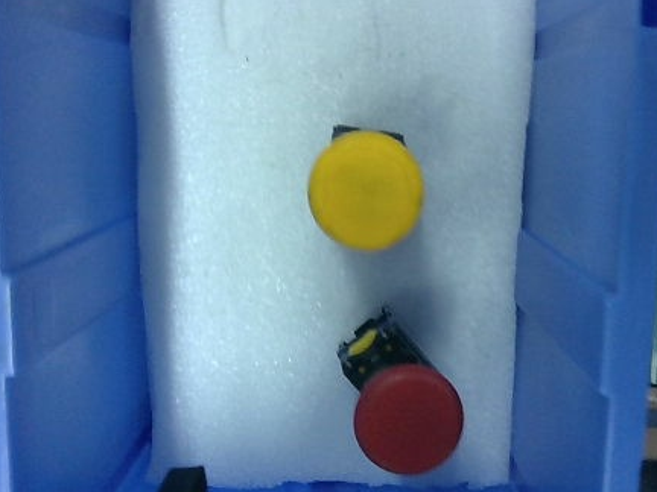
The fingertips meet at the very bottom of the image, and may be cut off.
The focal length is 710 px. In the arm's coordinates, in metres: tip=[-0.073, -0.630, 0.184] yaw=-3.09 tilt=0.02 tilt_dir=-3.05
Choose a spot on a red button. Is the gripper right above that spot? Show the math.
Red button: at (408, 421)
Where the gripper would land: (396, 371)
Offset right in the picture ≈ 0.003 m
Offset up in the picture ≈ -0.017 m
Picture right, in the arm's axes = (cos(yaw), sin(yaw)) = (cos(-3.09), sin(-3.09)) = (-0.999, -0.052)
Picture up, in the arm's axes = (-sin(yaw), cos(yaw)) = (0.052, -0.999)
Move = offset right × picture right + offset up × picture up = 0.003 × (-0.999, -0.052) + (-0.017) × (0.052, -0.999) = (-0.004, 0.017) m
Goal = tip + move = (-0.073, -0.630) + (-0.004, 0.017) = (-0.077, -0.613) m
Distance to move = √((-0.004)² + 0.017²) = 0.017 m
Lined up (within 0.02 m)? 0.017 < 0.02, so yes
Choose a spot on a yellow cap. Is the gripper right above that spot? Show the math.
Yellow cap: at (367, 181)
Where the gripper would land: (396, 371)
Offset right in the picture ≈ -0.009 m
Offset up in the picture ≈ 0.066 m
Picture right, in the arm's axes = (cos(yaw), sin(yaw)) = (cos(-3.09), sin(-3.09)) = (-0.999, -0.052)
Picture up, in the arm's axes = (-sin(yaw), cos(yaw)) = (0.052, -0.999)
Move = offset right × picture right + offset up × picture up = -0.009 × (-0.999, -0.052) + 0.066 × (0.052, -0.999) = (0.012, -0.065) m
Goal = tip + move = (-0.073, -0.630) + (0.012, -0.065) = (-0.061, -0.695) m
Distance to move = √(0.012² + (-0.065)²) = 0.066 m
Lined up (within 0.02 m)? 0.066 ≥ 0.02, so no
